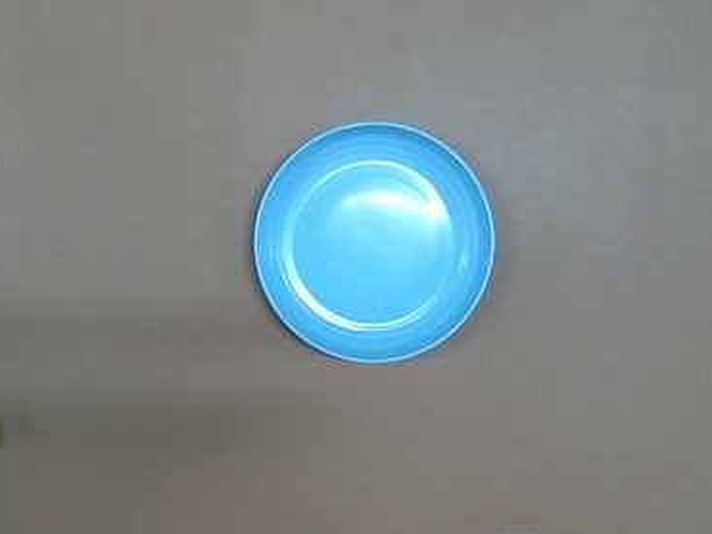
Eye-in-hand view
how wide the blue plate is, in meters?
approximately 0.196 m

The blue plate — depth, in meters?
approximately 0.626 m

